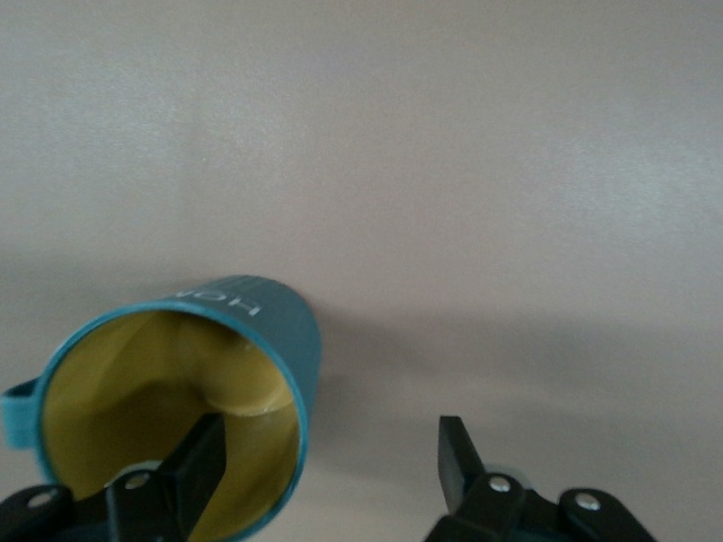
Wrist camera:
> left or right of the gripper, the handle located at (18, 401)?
I'd say left.
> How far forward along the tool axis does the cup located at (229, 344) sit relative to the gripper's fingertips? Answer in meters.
Roughly 0.061 m.
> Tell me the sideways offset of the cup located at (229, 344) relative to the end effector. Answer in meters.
About 0.057 m to the left.
